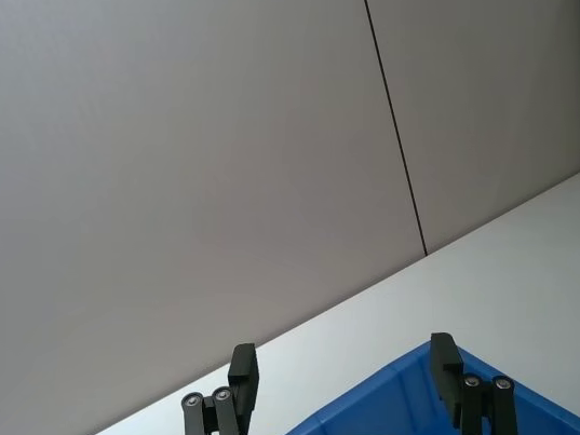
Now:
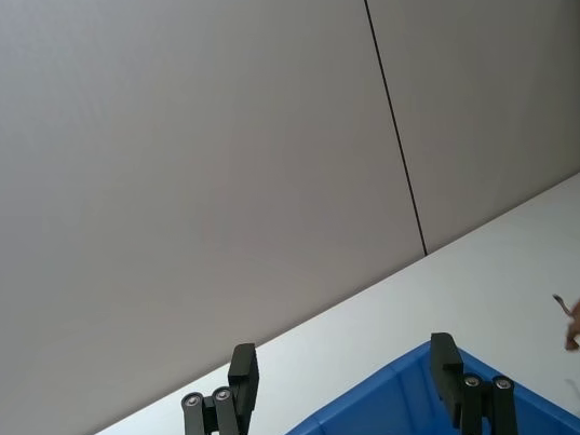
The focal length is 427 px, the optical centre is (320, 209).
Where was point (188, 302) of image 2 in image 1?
[188, 302]
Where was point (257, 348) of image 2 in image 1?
[257, 348]
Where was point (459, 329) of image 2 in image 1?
[460, 330]
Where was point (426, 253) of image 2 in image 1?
[426, 253]
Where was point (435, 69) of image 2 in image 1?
[436, 69]
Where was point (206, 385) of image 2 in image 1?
[206, 385]
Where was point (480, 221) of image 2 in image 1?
[480, 221]
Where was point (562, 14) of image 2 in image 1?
[562, 14]
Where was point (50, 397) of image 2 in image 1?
[50, 397]
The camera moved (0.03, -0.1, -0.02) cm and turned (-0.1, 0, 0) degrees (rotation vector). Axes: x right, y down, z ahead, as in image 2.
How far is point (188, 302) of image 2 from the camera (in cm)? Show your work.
Match in image 1: (188, 302)
Lens distortion: small
Without the rotation = (188, 302) rotated by (0.1, 0, 0) degrees = (188, 301)
Parallax in y = 301 − 302 = -1 px, too small to triangulate
Depth by eye ≈ 50.7 cm
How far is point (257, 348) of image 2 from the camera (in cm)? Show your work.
Match in image 1: (257, 348)
Lens distortion: small
Without the rotation = (257, 348) rotated by (0.1, 0, 0) degrees = (257, 347)
Parallax in y = 347 − 348 = -1 px, too small to triangulate
Depth by eye ≈ 55.8 cm
